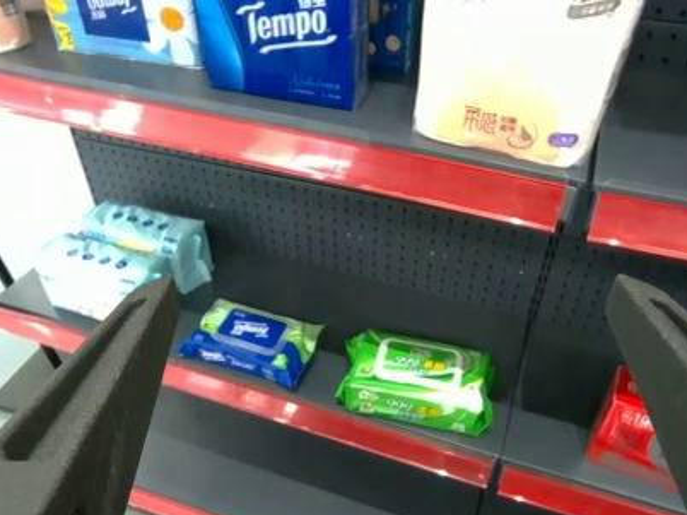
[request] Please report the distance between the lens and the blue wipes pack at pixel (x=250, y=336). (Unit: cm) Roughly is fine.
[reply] 77cm.
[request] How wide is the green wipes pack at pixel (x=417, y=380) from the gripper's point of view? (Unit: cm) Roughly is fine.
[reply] 11cm.
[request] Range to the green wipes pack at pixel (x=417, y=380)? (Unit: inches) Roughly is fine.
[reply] 27in.
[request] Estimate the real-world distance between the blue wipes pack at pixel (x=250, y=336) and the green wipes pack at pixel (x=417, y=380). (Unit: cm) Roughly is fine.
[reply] 24cm.
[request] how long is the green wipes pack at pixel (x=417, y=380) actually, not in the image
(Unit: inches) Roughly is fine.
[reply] 7in.
